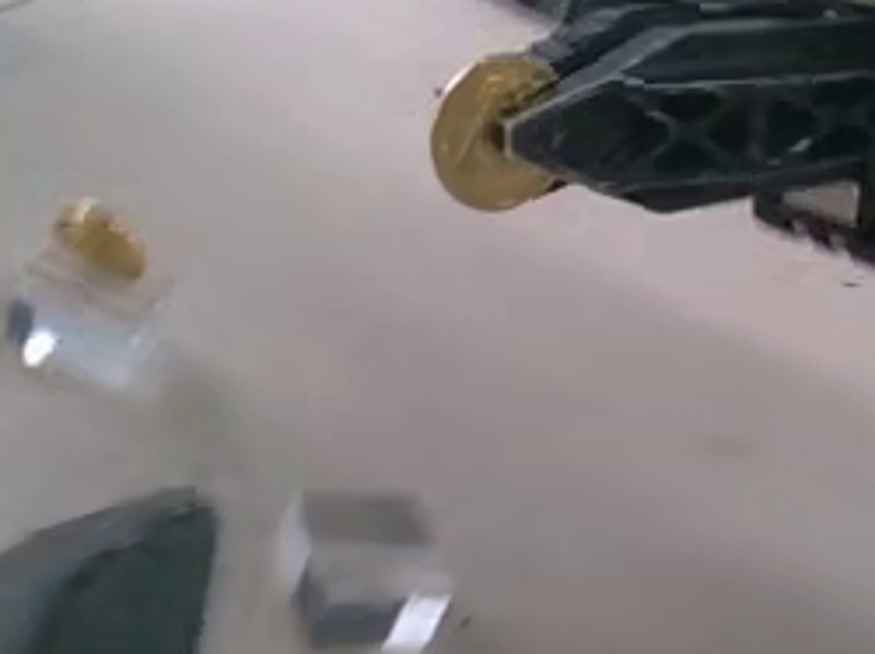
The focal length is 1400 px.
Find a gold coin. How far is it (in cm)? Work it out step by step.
Position in the image: (474, 162)
Edge pixels: (493, 57), (493, 211)
Size in pixels = 211 - 57 = 154 px
Physical size: about 2.4 cm
Depth = focal length * physical size / size in pixels = 1400 * 2.4 / 154 = 21.8 cm
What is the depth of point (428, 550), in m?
0.295
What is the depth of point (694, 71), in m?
0.224
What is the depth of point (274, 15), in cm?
53.1
